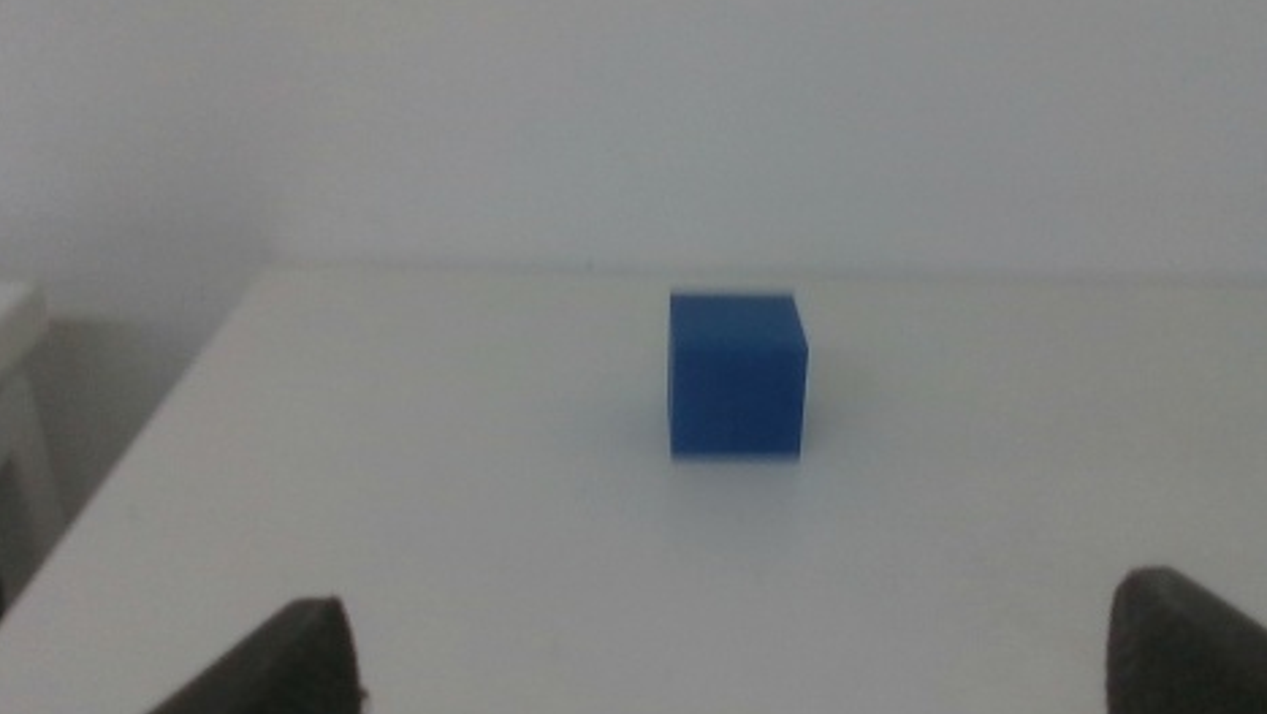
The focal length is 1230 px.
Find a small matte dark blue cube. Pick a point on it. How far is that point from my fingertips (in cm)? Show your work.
Where the fingertips would meet: at (745, 678), depth ~ 11.9 cm
Small matte dark blue cube: at (739, 343), depth ~ 46.7 cm
Forward = object depth - fingertip depth = 46.7 - 11.9 = 34.8 cm
Right of the fingertips ~ 0.9 cm
Down from the fingertips ~ -3.7 cm
Distance = sqrt(forward**2 + right**2 + down**2) = sqrt(34.8**2 + 0.9**2 + (-3.7)**2) = 35.0 cm
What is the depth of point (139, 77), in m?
0.602
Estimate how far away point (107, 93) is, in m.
0.605
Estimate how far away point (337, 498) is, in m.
0.463
